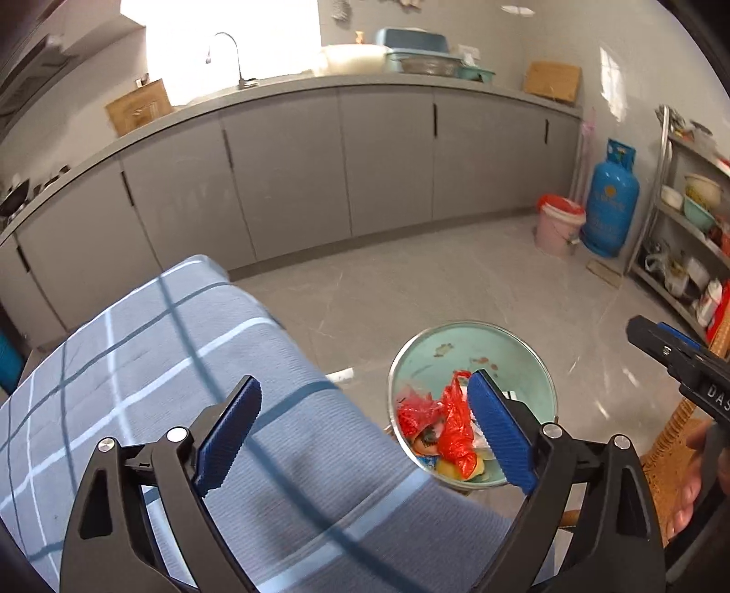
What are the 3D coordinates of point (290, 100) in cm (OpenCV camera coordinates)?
(-25.0, -69.8, 78.5)

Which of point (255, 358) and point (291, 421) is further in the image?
point (255, 358)

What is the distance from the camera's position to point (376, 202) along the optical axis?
3.806 ft

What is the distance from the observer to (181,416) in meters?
0.19

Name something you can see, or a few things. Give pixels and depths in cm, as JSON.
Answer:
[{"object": "blue checked cloth", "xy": [137, 365], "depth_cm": 22.8}]

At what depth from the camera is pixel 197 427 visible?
0.232 feet

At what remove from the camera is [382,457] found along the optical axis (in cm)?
16.3

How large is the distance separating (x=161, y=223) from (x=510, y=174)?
1.69 meters

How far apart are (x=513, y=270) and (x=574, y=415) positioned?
71.0 centimetres

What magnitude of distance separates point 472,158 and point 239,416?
1.41m

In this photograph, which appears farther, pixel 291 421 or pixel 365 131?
pixel 365 131

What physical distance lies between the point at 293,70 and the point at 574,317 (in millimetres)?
1774

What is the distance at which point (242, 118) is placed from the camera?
30.13 inches

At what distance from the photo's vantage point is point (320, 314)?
39.43 inches

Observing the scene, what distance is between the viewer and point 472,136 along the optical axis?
107.9cm

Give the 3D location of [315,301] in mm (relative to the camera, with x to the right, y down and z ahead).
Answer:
(-174, 7, 1054)

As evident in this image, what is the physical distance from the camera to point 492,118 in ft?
3.42
